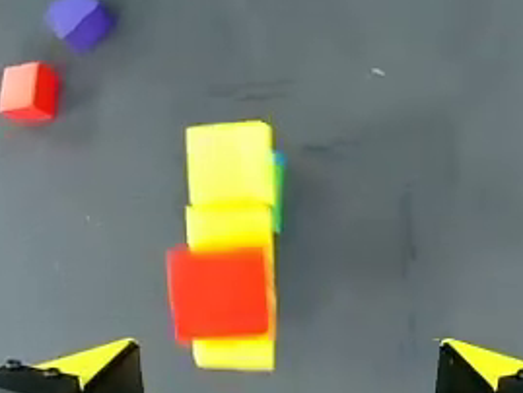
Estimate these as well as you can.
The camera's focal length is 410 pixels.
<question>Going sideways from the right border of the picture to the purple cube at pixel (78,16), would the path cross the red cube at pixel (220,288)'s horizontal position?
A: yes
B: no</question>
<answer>A</answer>
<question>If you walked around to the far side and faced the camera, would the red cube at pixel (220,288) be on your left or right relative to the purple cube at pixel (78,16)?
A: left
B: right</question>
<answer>A</answer>
